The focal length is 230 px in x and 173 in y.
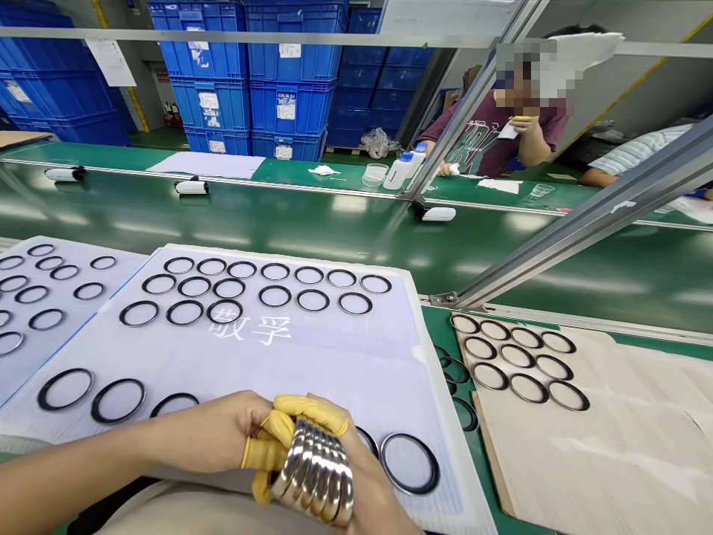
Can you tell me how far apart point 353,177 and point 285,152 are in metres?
0.60

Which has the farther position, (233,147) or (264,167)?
(233,147)

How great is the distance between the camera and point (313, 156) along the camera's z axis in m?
1.46

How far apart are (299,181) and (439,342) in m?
0.95

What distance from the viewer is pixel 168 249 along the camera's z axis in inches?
15.27

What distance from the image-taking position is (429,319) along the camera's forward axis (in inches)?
23.52

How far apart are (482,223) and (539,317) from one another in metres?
1.48

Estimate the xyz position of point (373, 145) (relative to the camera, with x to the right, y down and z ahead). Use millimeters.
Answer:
(206, -2354, 3572)

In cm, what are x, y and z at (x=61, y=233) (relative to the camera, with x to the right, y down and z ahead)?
(-179.4, -27.8, 96.5)

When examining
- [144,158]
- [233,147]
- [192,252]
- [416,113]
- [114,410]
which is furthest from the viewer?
[416,113]

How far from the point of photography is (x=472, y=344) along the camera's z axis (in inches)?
22.05

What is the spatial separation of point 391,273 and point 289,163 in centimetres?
106.7

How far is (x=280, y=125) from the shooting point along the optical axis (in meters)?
1.22

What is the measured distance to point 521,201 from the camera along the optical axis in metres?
1.35

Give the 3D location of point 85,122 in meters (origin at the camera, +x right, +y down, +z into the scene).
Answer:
(-1.659, -1.231, 0.993)

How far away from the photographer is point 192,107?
1.04 meters

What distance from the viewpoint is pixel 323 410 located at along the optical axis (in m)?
0.18

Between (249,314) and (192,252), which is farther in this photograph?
(192,252)

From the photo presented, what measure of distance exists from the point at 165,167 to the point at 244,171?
0.39m

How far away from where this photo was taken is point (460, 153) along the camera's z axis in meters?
1.42

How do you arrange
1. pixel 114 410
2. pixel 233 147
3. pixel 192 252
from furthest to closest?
1. pixel 233 147
2. pixel 192 252
3. pixel 114 410

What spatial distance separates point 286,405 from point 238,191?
185.7 cm
